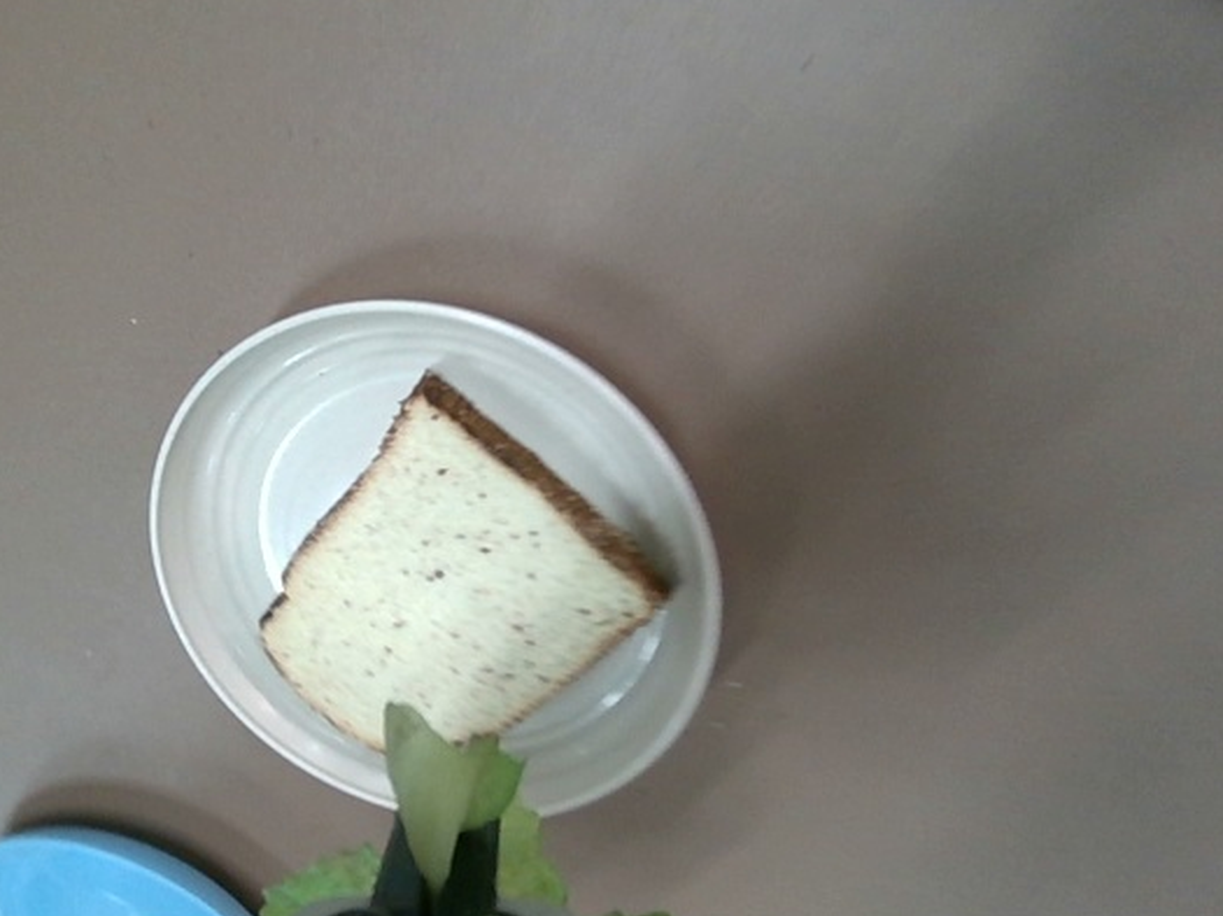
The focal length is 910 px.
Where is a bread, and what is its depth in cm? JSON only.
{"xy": [462, 586], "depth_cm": 31.4}
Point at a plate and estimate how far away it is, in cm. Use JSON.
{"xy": [280, 427], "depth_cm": 30.9}
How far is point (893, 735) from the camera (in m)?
0.320
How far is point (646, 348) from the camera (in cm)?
28.0
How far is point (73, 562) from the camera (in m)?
0.375
